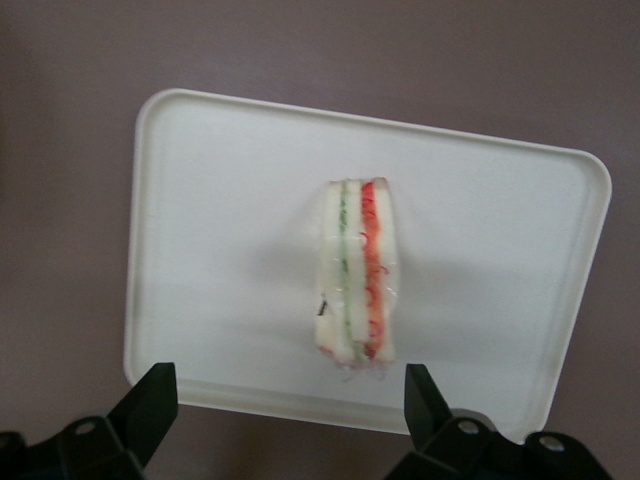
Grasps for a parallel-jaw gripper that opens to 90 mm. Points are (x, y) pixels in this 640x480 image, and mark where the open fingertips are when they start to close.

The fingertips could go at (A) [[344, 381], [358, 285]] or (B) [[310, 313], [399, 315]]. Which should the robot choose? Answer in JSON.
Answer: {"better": "B", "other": "slips"}

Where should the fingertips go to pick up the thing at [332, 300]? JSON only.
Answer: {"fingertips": [[302, 295], [410, 306]]}

